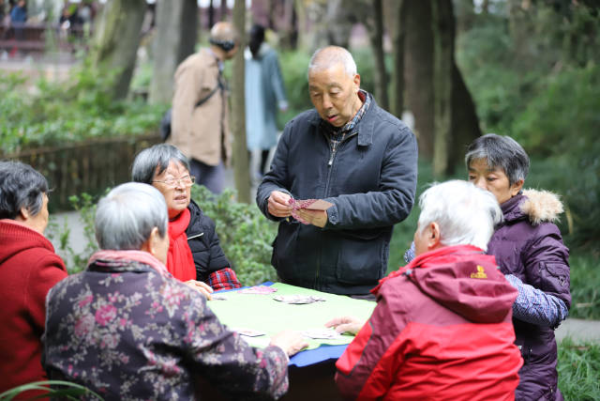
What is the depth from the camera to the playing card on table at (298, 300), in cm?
351.9
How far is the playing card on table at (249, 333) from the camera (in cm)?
298.2
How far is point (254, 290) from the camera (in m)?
3.706
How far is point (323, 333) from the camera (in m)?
3.006
